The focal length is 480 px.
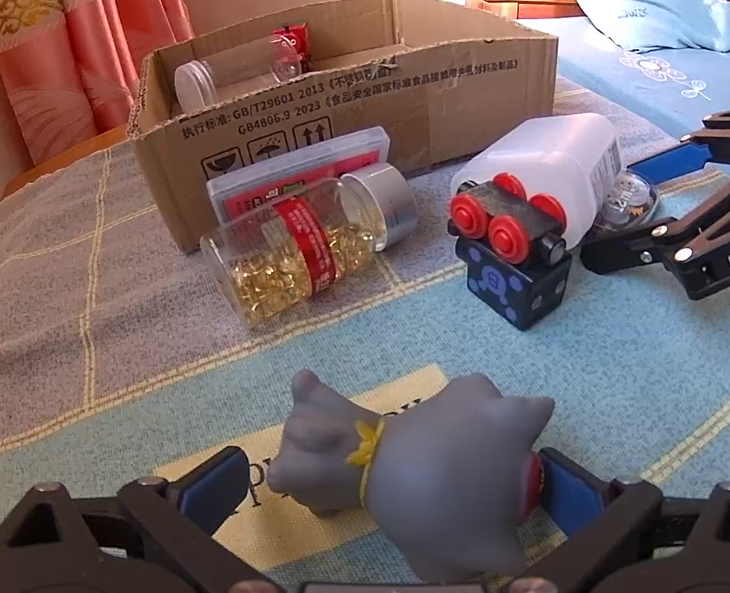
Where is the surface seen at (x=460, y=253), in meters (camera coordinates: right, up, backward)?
(0.041, 0.019, -0.200)

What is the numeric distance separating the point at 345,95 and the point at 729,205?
18.4cm

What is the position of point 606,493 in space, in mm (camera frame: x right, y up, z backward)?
(55, -44, -91)

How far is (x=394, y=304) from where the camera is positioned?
0.208m

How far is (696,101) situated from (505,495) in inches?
33.64

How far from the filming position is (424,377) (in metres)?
0.179

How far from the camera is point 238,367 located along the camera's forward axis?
19.3cm

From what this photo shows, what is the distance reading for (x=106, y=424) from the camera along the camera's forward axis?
17.8cm

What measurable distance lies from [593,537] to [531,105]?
0.269 metres

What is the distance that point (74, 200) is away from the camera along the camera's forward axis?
31.5cm

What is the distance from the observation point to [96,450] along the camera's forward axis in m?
0.170

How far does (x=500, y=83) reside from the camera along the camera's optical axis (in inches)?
9.90

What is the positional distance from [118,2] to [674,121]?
0.855 m

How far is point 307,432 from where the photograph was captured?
11.8 cm

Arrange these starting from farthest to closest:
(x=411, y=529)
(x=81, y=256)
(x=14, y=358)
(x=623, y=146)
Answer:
(x=623, y=146), (x=81, y=256), (x=14, y=358), (x=411, y=529)

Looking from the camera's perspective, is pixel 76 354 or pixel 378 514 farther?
pixel 76 354

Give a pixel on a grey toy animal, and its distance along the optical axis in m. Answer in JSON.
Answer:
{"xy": [398, 472], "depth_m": 0.110}

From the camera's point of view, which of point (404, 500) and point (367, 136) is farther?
point (367, 136)
